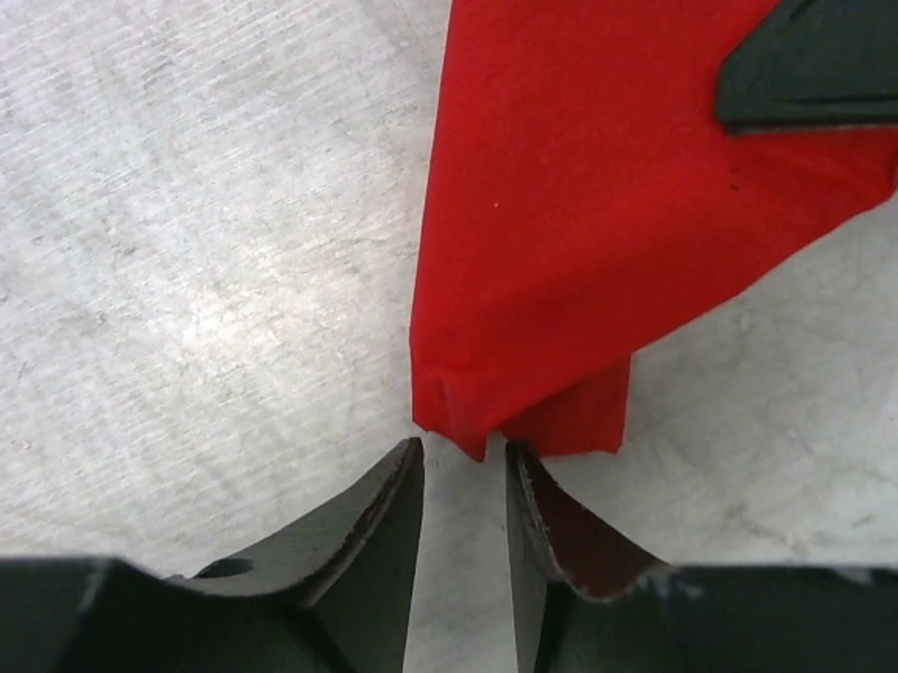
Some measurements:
<question>If the hand keeps moving straight where it points, how far until the fingertips are level with the thin red paper napkin at (595, 211)?</question>
<answer>3.6 cm</answer>
<question>Find the left/right offset of the thin red paper napkin at (595, 211) relative to the tips of the gripper.</question>
<answer>2.9 cm to the right</answer>
